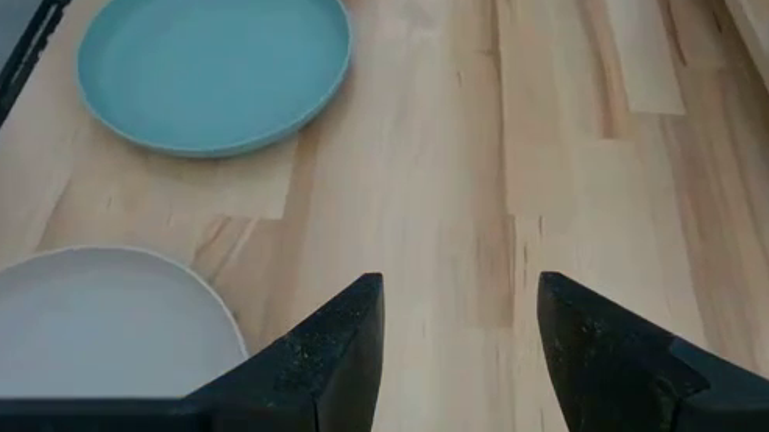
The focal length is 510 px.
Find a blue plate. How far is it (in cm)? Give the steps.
Position in the image: (212, 58)
Endpoints: (78, 56), (350, 56)
Span in pixels = 350 − 78 = 272 px
True span ≈ 18.4 cm
Depth = focal length × true span / span in pixels = 510 × 18.4 / 272 = 34.5 cm
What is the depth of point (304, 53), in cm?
36.6
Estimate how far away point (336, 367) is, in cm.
6.6
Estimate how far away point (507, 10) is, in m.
0.41
